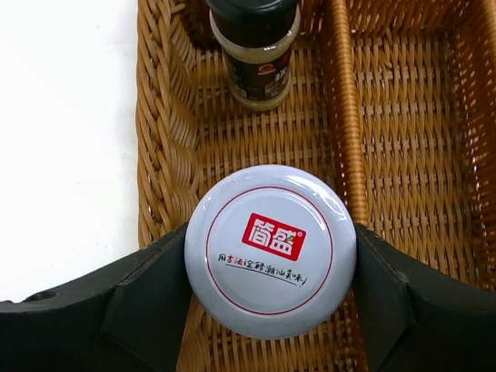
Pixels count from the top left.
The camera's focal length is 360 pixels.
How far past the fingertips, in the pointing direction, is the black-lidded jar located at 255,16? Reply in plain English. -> The approach depth from the fingertips to the black-lidded jar located at 255,16 is about 51 mm.
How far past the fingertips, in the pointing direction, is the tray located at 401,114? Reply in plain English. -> The approach depth from the fingertips to the tray located at 401,114 is about 106 mm.
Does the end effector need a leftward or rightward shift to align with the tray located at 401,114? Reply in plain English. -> To center on the tray located at 401,114, the arm must translate right.
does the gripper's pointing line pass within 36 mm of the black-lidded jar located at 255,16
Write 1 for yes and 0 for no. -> 0
